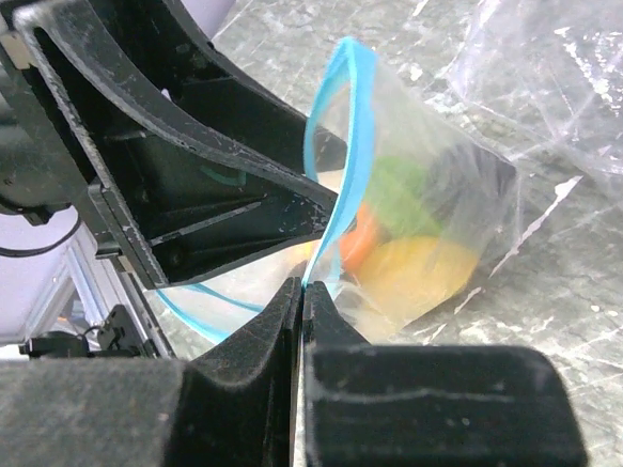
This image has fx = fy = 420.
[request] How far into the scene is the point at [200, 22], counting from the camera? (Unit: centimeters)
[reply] It's roughly 60.4cm from the lens.
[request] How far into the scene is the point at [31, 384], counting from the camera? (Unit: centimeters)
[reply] It's roughly 3.3cm from the lens.
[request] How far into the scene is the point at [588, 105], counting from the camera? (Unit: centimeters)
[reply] It's roughly 31.8cm from the lens.
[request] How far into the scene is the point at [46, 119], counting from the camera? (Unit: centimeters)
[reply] It's roughly 13.2cm from the lens.
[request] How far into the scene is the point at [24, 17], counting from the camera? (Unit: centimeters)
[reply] It's roughly 10.7cm from the lens.
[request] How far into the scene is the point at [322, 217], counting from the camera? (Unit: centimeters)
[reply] It's roughly 16.8cm from the lens.
